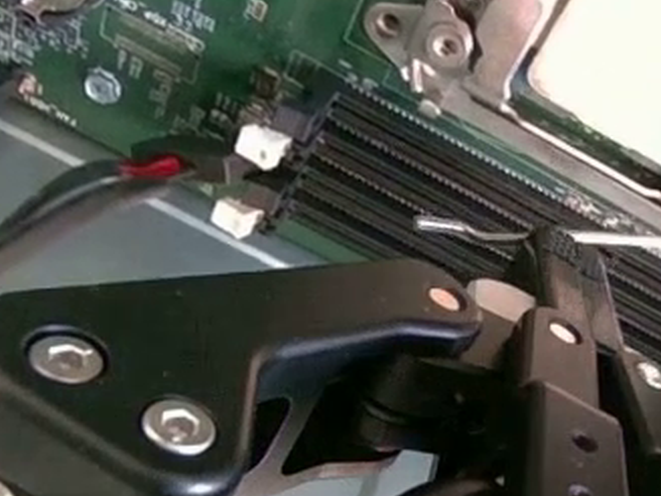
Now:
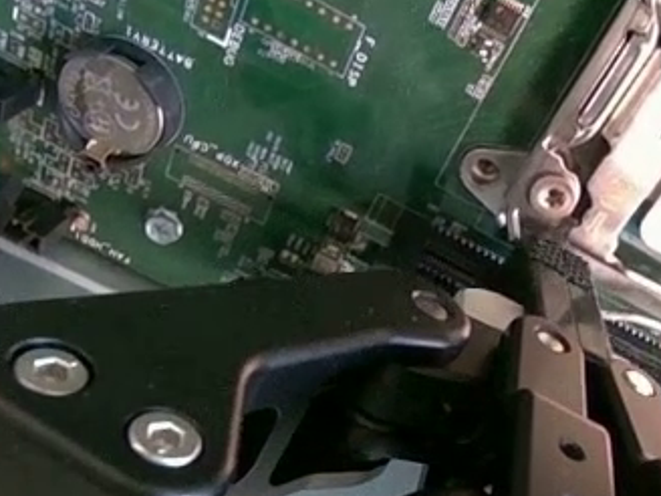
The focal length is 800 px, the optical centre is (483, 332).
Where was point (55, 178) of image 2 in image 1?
[1, 39]
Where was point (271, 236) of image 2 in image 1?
[201, 96]
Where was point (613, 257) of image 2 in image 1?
[507, 106]
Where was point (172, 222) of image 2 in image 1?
[110, 82]
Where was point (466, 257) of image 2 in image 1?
[376, 111]
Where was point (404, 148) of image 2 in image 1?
[313, 3]
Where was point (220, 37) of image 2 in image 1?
out of view
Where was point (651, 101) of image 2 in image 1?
out of view
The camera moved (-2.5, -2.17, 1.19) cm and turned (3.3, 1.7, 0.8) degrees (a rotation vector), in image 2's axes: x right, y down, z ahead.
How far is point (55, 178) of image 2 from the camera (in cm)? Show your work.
Match in image 1: (1, 39)
Lens distortion: too large to triangulate
Depth by eye ~ 16.4 cm
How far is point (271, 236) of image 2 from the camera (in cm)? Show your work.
Match in image 1: (201, 96)
Lens distortion: small
Without the rotation = (201, 96) rotated by (-3.3, -1.7, -0.8) degrees = (176, 147)
Parallax in x = 176 - 271 = -95 px
Pixels from centre = 176 - 483 = -307 px
Depth = (focal length * move right - pixels from centre * move ahead) / parallax = (800 * (-2.5) - (-307) * 1.19) / (-95) = (-2000 - (-365.33)) / (-95) = -1634.67 / (-95) = 17.2 cm
